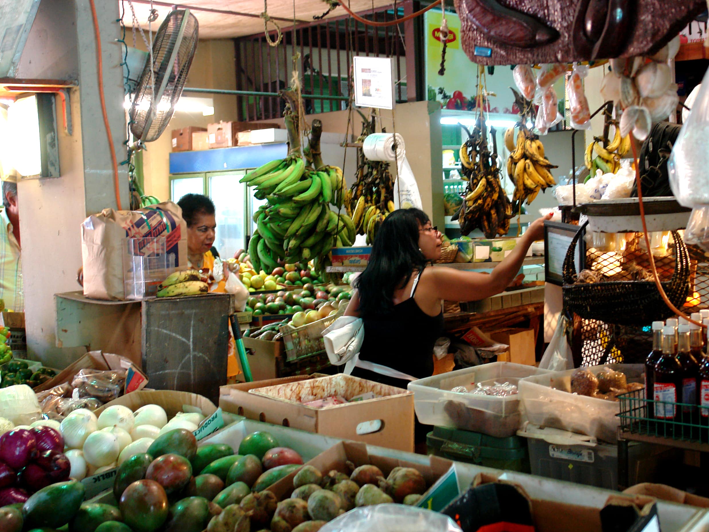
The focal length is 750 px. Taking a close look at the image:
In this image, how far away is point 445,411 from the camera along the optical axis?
3.01 metres

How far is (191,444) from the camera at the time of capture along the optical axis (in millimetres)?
2222

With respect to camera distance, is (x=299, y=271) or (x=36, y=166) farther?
(x=299, y=271)

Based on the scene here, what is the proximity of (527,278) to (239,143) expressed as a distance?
4231 mm

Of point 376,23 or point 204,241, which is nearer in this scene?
point 376,23

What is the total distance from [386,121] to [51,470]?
6.16 meters

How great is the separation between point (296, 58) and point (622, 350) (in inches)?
101

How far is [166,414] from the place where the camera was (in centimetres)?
289

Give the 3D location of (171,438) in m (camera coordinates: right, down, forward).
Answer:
(-0.52, 0.50, 2.20)

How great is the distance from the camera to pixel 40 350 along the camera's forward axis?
4.22m

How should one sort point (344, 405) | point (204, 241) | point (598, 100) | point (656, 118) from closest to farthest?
point (656, 118)
point (344, 405)
point (204, 241)
point (598, 100)

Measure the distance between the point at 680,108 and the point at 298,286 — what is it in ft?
10.8

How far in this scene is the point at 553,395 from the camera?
276 centimetres

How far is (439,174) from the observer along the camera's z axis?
7672 millimetres

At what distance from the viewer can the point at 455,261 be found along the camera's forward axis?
17.1ft

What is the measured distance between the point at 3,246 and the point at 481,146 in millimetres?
3505

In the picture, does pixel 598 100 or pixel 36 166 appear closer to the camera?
pixel 36 166

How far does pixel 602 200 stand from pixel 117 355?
89.8 inches

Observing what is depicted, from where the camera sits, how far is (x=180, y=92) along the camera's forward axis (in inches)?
151

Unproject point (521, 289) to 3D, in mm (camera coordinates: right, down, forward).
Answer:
(1284, 179, 5689)

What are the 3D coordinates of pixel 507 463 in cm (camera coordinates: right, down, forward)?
(58, 76, 284)

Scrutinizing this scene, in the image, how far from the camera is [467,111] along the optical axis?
803 centimetres

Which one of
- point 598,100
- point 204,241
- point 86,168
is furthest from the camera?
point 598,100
